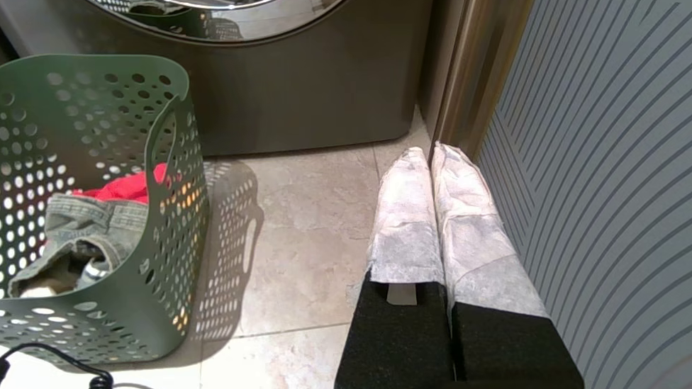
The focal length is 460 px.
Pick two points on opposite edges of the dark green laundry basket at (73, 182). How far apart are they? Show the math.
True size ≈ 41.9 cm
Endpoints: (73, 54), (73, 356)
Size in pixels = 356 - 54 = 302 px
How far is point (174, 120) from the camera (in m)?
0.631
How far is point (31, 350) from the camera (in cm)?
58.4
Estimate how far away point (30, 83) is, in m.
0.660
